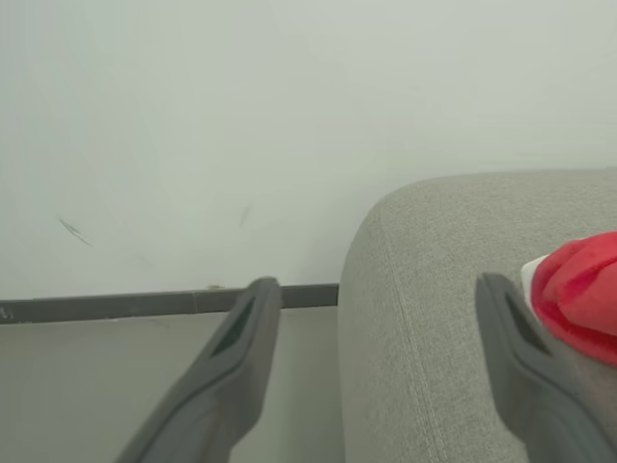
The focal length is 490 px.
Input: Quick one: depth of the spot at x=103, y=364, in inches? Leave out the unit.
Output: 31.5
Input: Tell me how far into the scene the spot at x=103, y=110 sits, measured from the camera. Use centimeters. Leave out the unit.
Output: 73.2
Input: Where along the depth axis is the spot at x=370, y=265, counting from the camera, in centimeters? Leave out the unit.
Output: 43.5
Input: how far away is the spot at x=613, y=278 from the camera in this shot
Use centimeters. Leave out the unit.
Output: 21.1
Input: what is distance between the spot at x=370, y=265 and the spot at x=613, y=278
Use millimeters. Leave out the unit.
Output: 239
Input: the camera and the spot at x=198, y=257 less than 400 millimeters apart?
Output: nope
